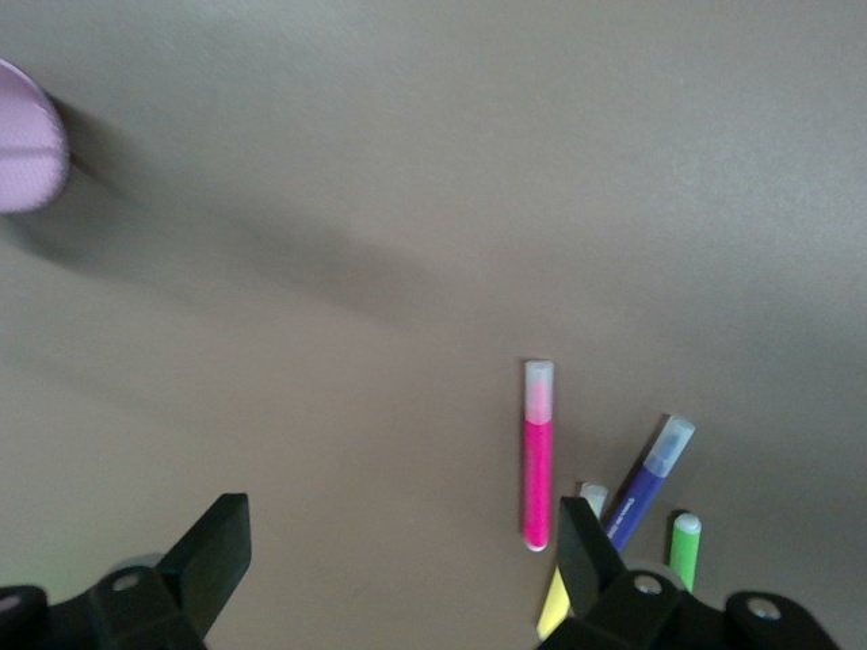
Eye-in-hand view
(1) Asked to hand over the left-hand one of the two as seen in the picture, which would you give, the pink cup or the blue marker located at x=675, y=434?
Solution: the pink cup
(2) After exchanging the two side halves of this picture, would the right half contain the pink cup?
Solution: yes
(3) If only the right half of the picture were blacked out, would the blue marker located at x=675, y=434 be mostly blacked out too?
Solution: yes
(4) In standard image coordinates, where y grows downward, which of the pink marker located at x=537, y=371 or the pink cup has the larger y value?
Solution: the pink marker
